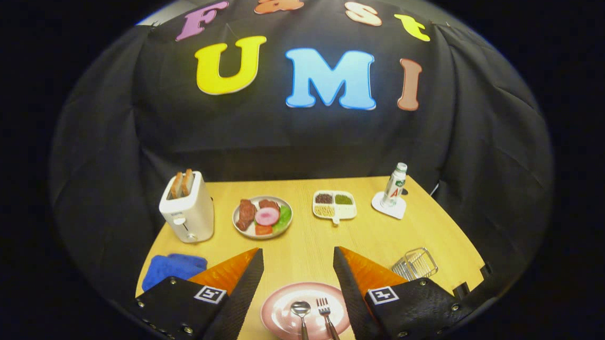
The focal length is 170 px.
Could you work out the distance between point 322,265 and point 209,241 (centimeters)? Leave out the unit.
35.4

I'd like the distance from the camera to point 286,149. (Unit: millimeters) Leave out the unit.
719

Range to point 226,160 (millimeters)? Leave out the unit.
713

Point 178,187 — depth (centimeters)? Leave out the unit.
38.1

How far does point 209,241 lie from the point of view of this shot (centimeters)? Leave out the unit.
44.4

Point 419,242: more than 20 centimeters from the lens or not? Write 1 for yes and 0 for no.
1

